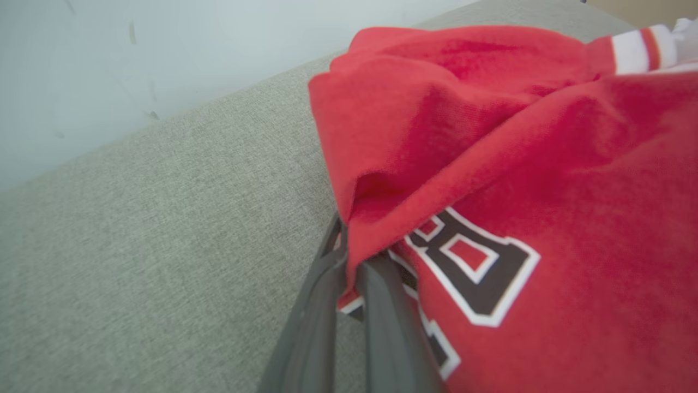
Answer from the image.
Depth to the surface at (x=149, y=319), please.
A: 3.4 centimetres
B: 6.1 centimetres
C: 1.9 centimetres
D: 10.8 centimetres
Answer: D
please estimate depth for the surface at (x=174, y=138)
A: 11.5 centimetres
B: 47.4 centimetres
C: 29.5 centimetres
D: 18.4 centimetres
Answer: D
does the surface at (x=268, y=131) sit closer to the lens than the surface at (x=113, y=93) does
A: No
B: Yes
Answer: B
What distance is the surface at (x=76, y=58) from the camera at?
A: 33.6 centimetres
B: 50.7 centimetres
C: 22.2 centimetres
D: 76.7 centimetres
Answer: C
